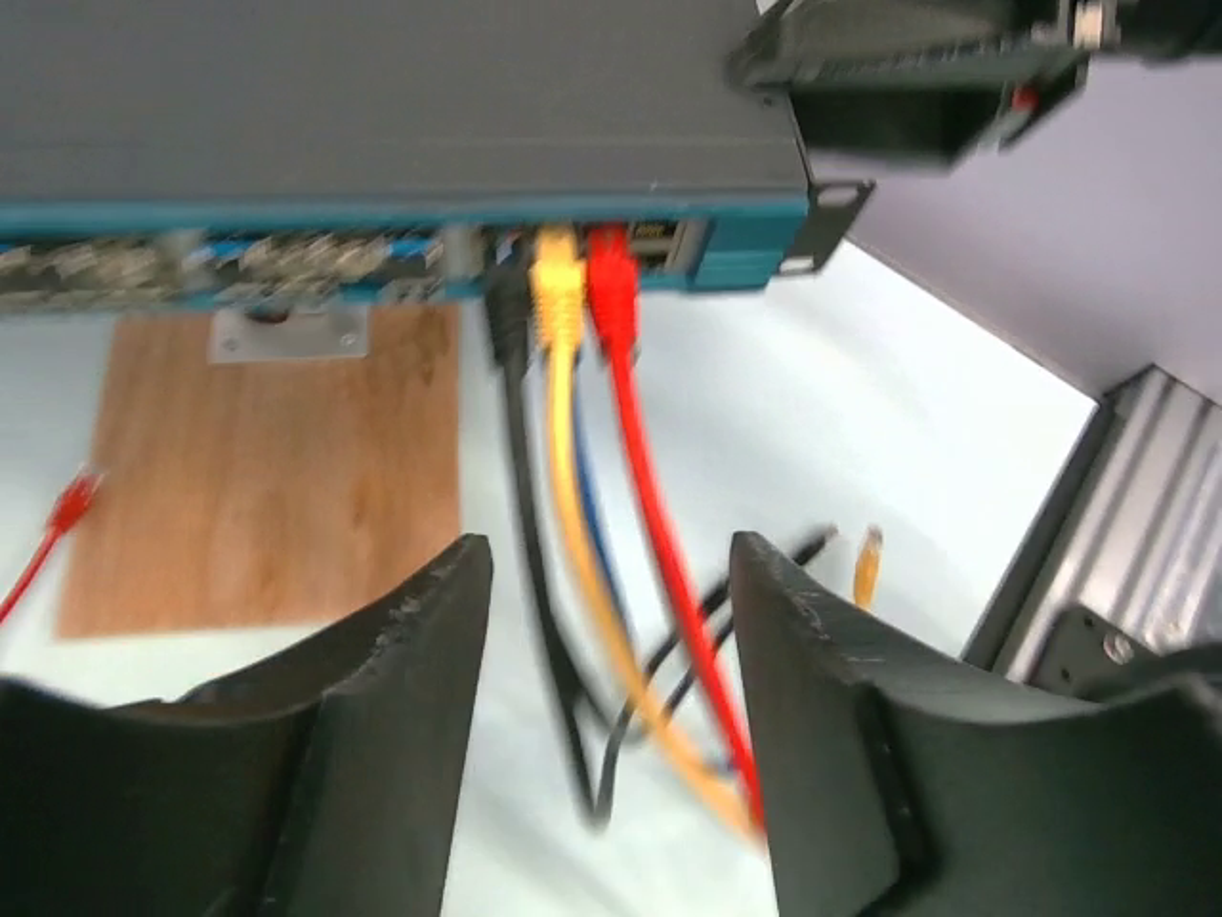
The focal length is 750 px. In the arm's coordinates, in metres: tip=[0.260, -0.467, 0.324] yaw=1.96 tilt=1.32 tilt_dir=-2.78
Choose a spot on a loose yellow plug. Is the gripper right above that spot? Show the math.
Loose yellow plug: at (869, 562)
Going straight down, the gripper lands at: (594, 605)
Gap right in the picture ≈ 0.192 m
Gap up in the picture ≈ 0.096 m
Picture right, in the arm's axes = (cos(yaw), sin(yaw)) = (cos(1.96), sin(1.96)) = (-0.379, 0.925)
Picture up, in the arm's axes = (-sin(yaw), cos(yaw)) = (-0.925, -0.379)
Move = gap right × picture right + gap up × picture up = 0.192 × (-0.379, 0.925) + 0.096 × (-0.925, -0.379) = (-0.162, 0.141) m
Goal = tip + move = (0.260, -0.467) + (-0.162, 0.141) = (0.098, -0.326) m
Length of the move = √((-0.162)² + 0.141²) = 0.215 m
Lined up (within 0.02 m)? 0.215 ≥ 0.02, so no
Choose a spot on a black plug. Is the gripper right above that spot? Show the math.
Black plug: at (505, 316)
Going straight down, the gripper lands at: (594, 605)
Gap right in the picture ≈ -0.024 m
Gap up in the picture ≈ 0.067 m
Picture right, in the arm's axes = (cos(yaw), sin(yaw)) = (cos(1.96), sin(1.96)) = (-0.379, 0.925)
Picture up, in the arm's axes = (-sin(yaw), cos(yaw)) = (-0.925, -0.379)
Move = gap right × picture right + gap up × picture up = -0.024 × (-0.379, 0.925) + 0.067 × (-0.925, -0.379) = (-0.053, -0.048) m
Goal = tip + move = (0.260, -0.467) + (-0.053, -0.048) = (0.207, -0.515) m
Length of the move = √((-0.053)² + (-0.048)²) = 0.072 m
Lined up (within 0.02 m)? 0.072 ≥ 0.02, so no
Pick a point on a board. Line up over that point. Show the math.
Board: at (268, 478)
Going straight down, the gripper lands at: (594, 605)
Gap right in the picture ≈ -0.184 m
Gap up in the picture ≈ 0.138 m
Picture right, in the arm's axes = (cos(yaw), sin(yaw)) = (cos(1.96), sin(1.96)) = (-0.379, 0.925)
Picture up, in the arm's axes = (-sin(yaw), cos(yaw)) = (-0.925, -0.379)
Move = gap right × picture right + gap up × picture up = -0.184 × (-0.379, 0.925) + 0.138 × (-0.925, -0.379) = (-0.058, -0.223) m
Goal = tip + move = (0.260, -0.467) + (-0.058, -0.223) = (0.202, -0.690) m
Length of the move = √((-0.058)² + (-0.223)²) = 0.230 m
Already lined up (within 0.02 m)? 0.230 ≥ 0.02, so no
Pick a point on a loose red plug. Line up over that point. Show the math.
Loose red plug: at (73, 501)
Going straight down, the gripper lands at: (594, 605)
Gap right in the picture ≈ -0.288 m
Gap up in the picture ≈ 0.117 m
Picture right, in the arm's axes = (cos(yaw), sin(yaw)) = (cos(1.96), sin(1.96)) = (-0.379, 0.925)
Picture up, in the arm's axes = (-sin(yaw), cos(yaw)) = (-0.925, -0.379)
Move = gap right × picture right + gap up × picture up = -0.288 × (-0.379, 0.925) + 0.117 × (-0.925, -0.379) = (0.001, -0.311) m
Goal = tip + move = (0.260, -0.467) + (0.001, -0.311) = (0.261, -0.778) m
Length of the move = √(0.001² + (-0.311)²) = 0.311 m
Already lined up (within 0.02 m)? 0.311 ≥ 0.02, so no
